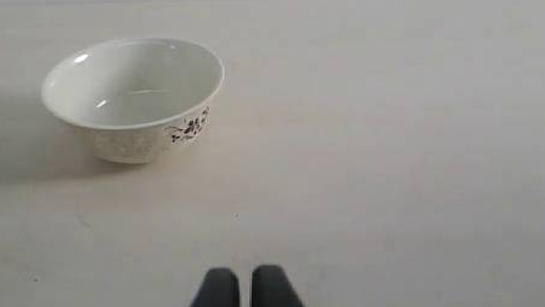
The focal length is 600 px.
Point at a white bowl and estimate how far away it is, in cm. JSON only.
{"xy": [134, 95], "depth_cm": 47.4}
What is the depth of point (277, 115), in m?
0.475
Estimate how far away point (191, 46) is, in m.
0.454
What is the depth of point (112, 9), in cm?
65.4
